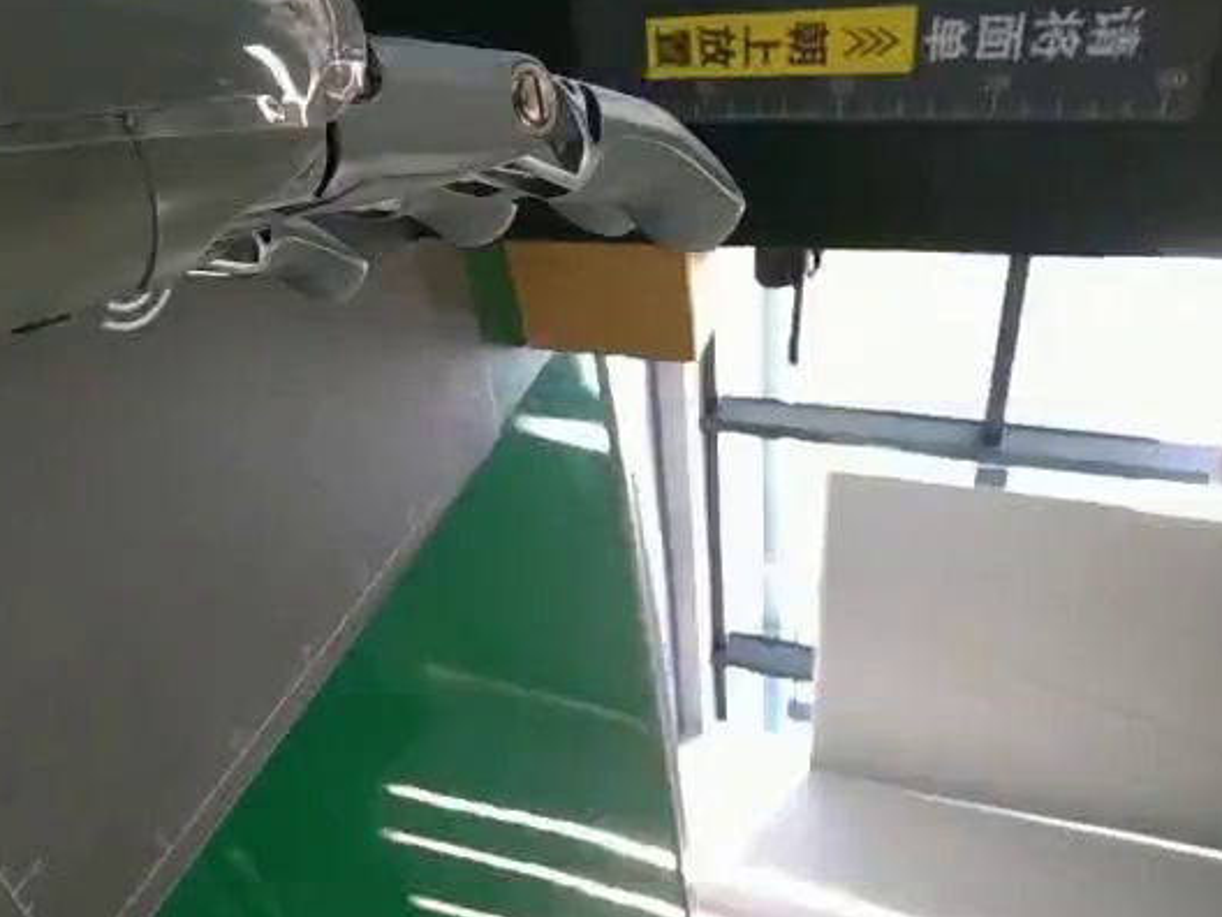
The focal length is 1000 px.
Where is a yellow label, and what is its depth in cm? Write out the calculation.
Position in the image: (818, 40)
Opposite edges: (648, 45), (914, 39)
Span in the image = sqrt((914 - 648)**2 + (45 - 39)**2) = 266 px
True span ~ 8.9 cm
Distance = focal length * true span / span in the image = 1000 * 8.9 / 266 = 33.5 cm
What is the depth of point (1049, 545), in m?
2.44
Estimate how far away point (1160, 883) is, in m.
2.69
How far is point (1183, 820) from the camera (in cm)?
263.2
